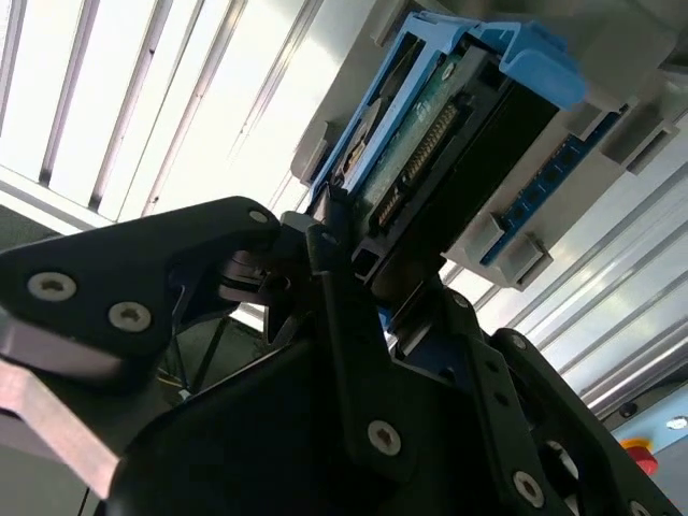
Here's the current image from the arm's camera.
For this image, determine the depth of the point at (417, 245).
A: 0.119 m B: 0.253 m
A: 0.119 m
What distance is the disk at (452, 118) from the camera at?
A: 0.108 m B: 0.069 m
A: 0.108 m
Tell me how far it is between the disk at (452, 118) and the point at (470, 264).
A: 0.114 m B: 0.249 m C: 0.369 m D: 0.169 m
B: 0.249 m
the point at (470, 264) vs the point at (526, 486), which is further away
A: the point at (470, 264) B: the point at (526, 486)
A: the point at (470, 264)
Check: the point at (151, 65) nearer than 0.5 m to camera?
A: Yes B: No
A: Yes
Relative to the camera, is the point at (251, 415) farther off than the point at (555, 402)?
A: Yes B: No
B: No
